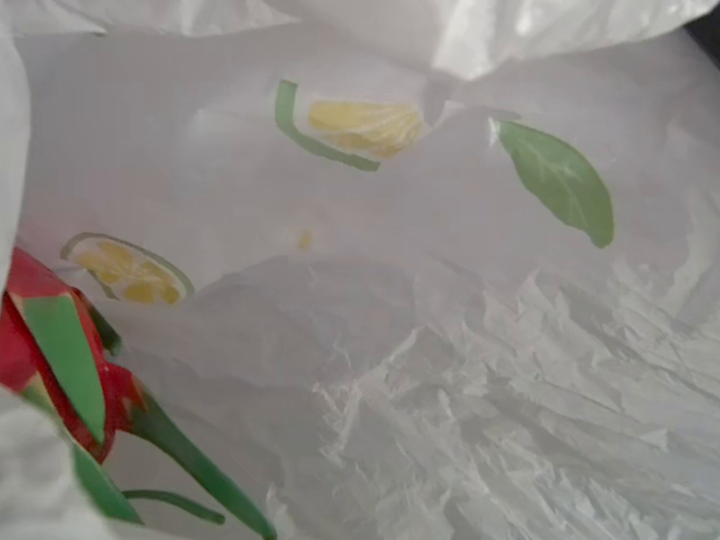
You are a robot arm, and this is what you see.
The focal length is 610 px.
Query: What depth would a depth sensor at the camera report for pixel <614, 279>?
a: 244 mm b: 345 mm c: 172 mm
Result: c: 172 mm
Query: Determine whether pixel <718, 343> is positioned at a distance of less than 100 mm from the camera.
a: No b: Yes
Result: a: No
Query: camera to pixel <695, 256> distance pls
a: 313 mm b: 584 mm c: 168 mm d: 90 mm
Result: c: 168 mm
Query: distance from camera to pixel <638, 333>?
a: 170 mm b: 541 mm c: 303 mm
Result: a: 170 mm
